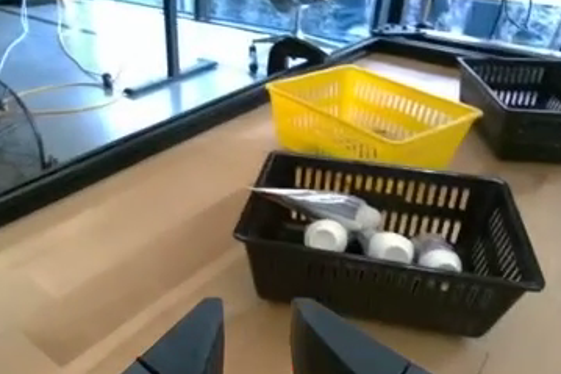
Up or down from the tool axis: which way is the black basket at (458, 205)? Shift down.
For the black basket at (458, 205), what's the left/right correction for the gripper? Something like 15.6 cm right.
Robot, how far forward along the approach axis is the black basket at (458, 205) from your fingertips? The black basket at (458, 205) is 22.6 cm ahead.
